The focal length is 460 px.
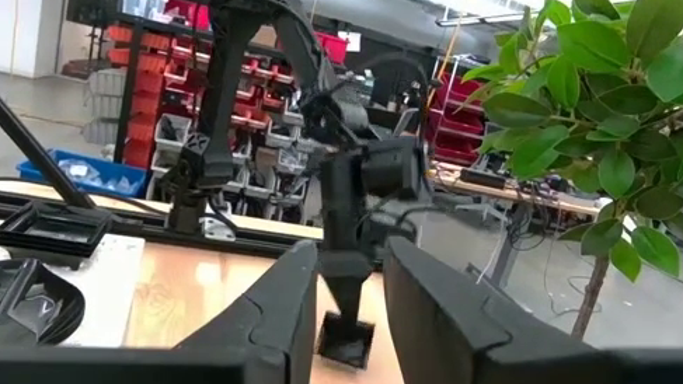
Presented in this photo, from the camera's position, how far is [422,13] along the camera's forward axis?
4812mm

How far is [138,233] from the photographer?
2.245ft

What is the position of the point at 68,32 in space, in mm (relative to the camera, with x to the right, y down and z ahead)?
(-2650, -1542, 4104)

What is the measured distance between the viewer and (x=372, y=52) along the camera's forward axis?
4.813 metres

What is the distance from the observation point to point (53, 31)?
403.4cm

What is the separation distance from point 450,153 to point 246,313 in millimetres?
4609

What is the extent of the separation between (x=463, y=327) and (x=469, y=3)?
17.077ft

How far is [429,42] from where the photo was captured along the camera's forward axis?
4.860 meters

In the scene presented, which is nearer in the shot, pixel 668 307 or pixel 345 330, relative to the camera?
pixel 345 330

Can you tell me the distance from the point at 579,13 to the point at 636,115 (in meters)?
0.071

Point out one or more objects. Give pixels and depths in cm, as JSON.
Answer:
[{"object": "plate", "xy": [345, 341], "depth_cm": 54.8}]

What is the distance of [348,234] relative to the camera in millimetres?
533

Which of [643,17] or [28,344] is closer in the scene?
[28,344]

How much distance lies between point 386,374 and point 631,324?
3520mm

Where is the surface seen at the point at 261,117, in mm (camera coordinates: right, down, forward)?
(-425, -396, 2352)

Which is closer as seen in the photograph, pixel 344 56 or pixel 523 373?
pixel 523 373

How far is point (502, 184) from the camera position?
9.292 feet

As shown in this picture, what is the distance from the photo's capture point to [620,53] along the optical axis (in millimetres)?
273
